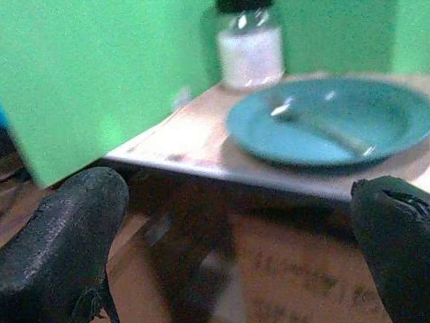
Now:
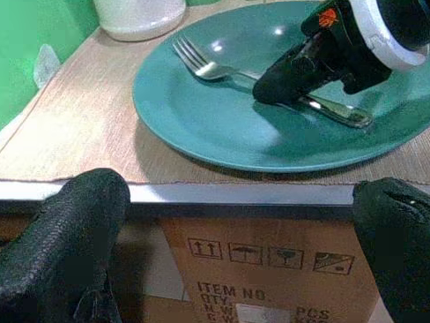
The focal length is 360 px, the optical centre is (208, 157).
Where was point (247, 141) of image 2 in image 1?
[287, 154]
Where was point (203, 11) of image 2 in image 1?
[294, 78]
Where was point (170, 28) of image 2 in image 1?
[267, 87]
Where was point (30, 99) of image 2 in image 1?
[167, 116]
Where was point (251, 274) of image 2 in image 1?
[299, 299]
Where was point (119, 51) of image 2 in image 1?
[229, 97]
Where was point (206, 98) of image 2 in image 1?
[273, 129]
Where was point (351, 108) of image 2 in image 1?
[363, 146]
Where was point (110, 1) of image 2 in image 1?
[230, 65]
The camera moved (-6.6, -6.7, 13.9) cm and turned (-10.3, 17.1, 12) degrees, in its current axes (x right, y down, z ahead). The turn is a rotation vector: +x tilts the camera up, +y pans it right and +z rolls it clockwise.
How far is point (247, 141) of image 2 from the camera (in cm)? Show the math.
Same point in image 1: (287, 154)
Lens distortion: small
With the camera's turn undone = (287, 154) rotated by (10.3, -17.1, -12) degrees = (170, 84)
Shift in x = 170 − 247 = -77 px
Pixels from centre = 170 − 208 = -38 px
Depth = (focal length × move right − pixels from centre × move ahead) / shift = (360 × (-6.6) − (-38) × 13.9) / (-77) = (-2376 − (-528.2)) / (-77) = -1847.8 / (-77) = 24.0 cm
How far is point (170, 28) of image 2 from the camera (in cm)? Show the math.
Same point in image 1: (267, 87)
Lens distortion: small
With the camera's turn undone = (267, 87) rotated by (10.3, -17.1, -12) degrees = (136, 16)
Shift in x = 136 − 170 = -34 px
Pixels from centre = 136 − 208 = -72 px
Depth = (focal length × move right − pixels from centre × move ahead) / shift = (360 × (-6.6) − (-72) × 13.9) / (-34) = (-2376 − (-1000.8)) / (-34) = -1375.2 / (-34) = 40.4 cm
